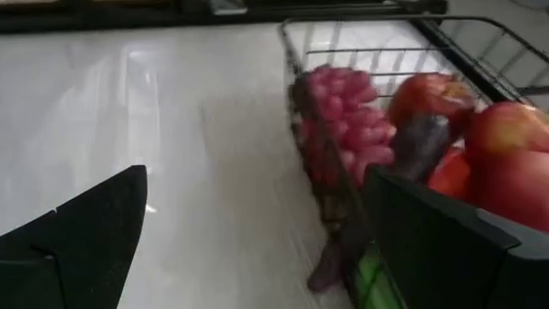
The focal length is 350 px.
**Question:** Check whether the red apple seen at (x=510, y=128) lies right of the TCP. True or false?
**Answer:** true

**Question:** Would a 20 cm advance of the TCP along its approach vector fall short of the red apple seen at (x=510, y=128)? True or false?
**Answer:** false

